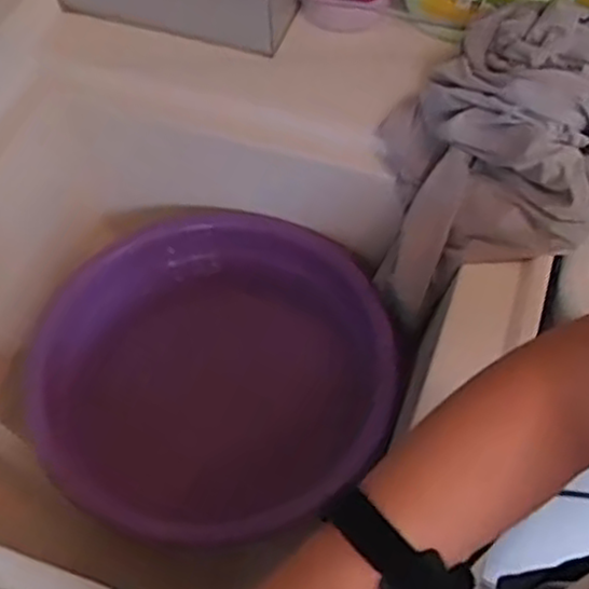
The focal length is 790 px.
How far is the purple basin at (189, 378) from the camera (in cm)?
74.1
